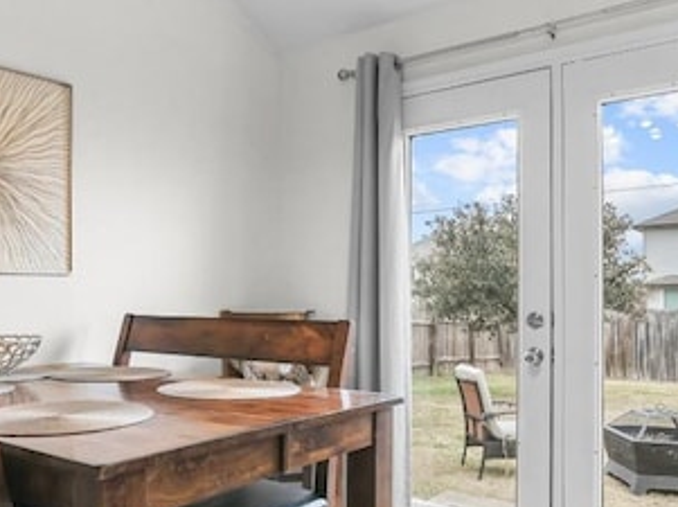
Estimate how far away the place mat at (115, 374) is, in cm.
212.1
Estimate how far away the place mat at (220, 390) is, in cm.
175.9
